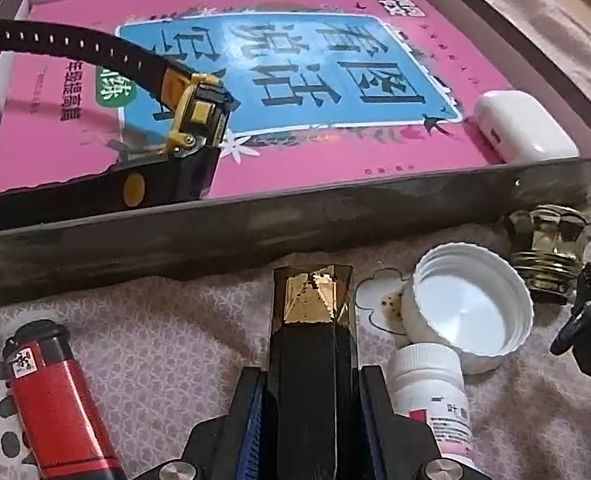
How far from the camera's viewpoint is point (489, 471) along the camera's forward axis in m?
0.137

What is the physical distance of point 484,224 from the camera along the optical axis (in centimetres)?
19.6

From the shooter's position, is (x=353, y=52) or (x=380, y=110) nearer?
(x=380, y=110)

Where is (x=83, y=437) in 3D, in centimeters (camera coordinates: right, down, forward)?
(-6.0, 5.4, 11.6)

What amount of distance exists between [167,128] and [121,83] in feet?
0.140

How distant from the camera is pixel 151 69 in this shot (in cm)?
17.4

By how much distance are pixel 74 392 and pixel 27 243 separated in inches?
1.76

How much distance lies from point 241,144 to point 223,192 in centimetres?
2.8

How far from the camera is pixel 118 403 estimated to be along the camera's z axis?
0.428ft

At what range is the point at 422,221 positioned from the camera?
179mm

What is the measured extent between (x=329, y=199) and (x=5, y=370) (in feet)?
0.377

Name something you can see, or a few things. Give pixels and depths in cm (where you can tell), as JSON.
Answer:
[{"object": "grey tray", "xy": [247, 231], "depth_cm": 15.0}, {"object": "red lighter", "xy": [57, 409], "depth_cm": 11.8}, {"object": "white earbud case", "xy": [525, 127], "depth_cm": 20.4}, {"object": "white cap", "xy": [467, 304], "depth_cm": 17.2}, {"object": "pink book", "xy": [247, 92]}, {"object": "gold lid", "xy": [552, 246], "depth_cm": 17.5}]

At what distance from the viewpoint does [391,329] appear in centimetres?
16.8

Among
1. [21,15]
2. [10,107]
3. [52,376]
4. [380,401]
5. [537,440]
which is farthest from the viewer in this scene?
[21,15]

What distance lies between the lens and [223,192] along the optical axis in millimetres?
178

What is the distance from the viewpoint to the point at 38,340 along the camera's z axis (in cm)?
12.6

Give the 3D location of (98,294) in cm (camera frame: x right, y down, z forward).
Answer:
(-6.4, 1.7, 14.5)

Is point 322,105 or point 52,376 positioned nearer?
point 52,376
